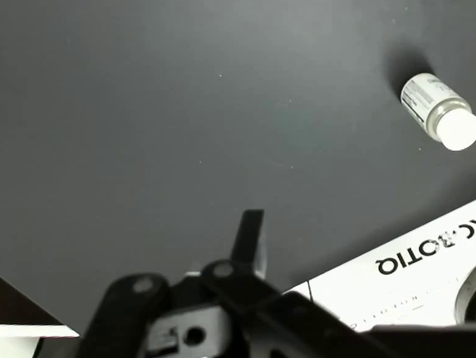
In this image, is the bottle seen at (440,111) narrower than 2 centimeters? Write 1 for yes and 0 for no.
0

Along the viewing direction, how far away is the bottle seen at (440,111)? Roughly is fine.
46 centimeters

